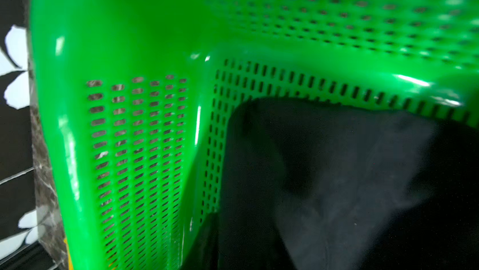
Q1. Quick one: is the basket at 141,21 leftward of the tool tip? Return a boolean.
A1. True

Q2. Along the line the hand is pointing, how far ahead of the fingertips does the basket at 141,21 lie?
A2. Approx. 4.5 cm

Q3. In the gripper's frame of reference, is the basket at 141,21 up or down from the jaws' axis, and how much?
A3. 8.0 cm up

